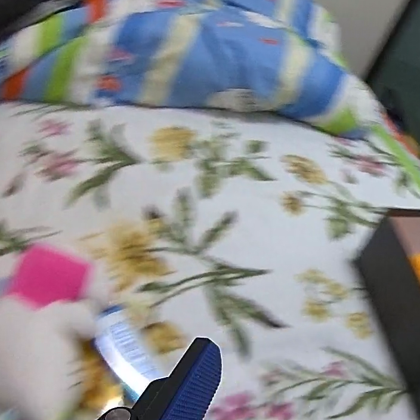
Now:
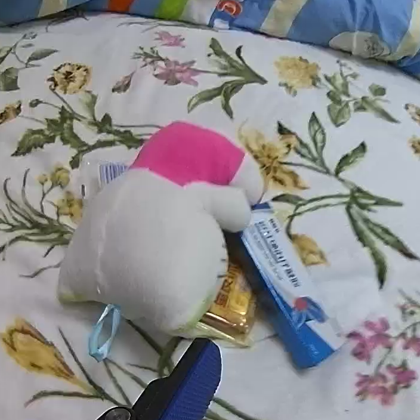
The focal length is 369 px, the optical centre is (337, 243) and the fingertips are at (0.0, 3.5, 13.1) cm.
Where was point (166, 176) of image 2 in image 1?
[28, 302]
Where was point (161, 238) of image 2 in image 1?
[25, 361]
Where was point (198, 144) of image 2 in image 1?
[50, 267]
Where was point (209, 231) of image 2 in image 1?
[60, 349]
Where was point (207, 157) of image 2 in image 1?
[58, 278]
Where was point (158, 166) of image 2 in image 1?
[23, 292]
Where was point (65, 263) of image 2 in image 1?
out of view
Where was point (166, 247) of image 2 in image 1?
[29, 368]
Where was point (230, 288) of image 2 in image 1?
[98, 384]
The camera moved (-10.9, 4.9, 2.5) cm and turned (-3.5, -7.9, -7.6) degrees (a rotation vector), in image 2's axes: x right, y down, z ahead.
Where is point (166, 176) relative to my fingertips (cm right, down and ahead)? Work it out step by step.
In image 1: (28, 302)
Lens distortion: too large to triangulate
Estimated depth ≈ 23.7 cm
Right of the camera ≈ -12.1 cm
Down from the camera ≈ -4.7 cm
From the fingertips = (right, down, depth) - fingertips = (-12.1, -4.7, 23.7) - (0.0, 3.5, 13.1) = (-12.1, -8.2, 10.6) cm
Between the fingers? no
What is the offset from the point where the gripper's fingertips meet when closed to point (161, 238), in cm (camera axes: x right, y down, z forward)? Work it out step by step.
In image 1: (25, 361)
Lens distortion: too large to triangulate
Estimated depth ≈ 20.0 cm
Right of the camera ≈ -10.4 cm
Down from the camera ≈ -0.3 cm
From the fingertips = (right, down, depth) - fingertips = (-10.4, -0.3, 20.0) - (0.0, 3.5, 13.1) = (-10.4, -3.8, 6.9) cm
Between the fingers? no
